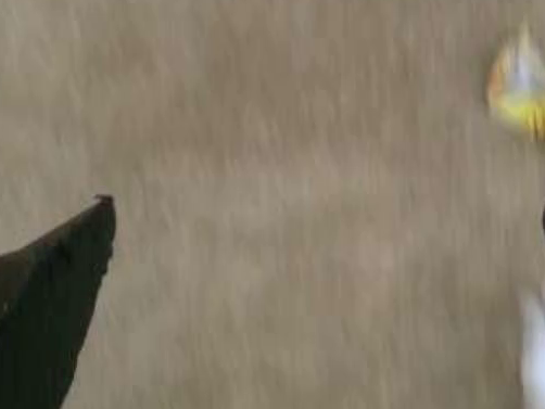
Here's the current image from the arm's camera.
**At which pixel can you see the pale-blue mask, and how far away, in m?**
Pale-blue mask not found

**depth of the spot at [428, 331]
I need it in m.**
0.391

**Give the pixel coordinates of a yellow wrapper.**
[535, 103]

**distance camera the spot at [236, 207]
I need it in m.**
0.421

